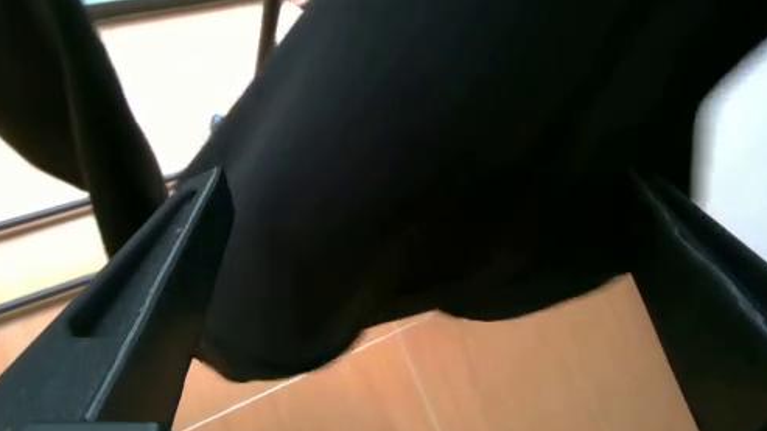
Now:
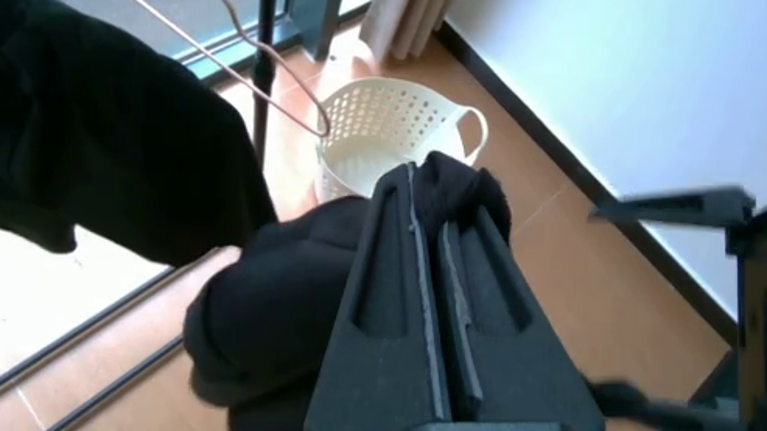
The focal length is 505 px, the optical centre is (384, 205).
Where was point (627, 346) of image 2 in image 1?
[634, 427]
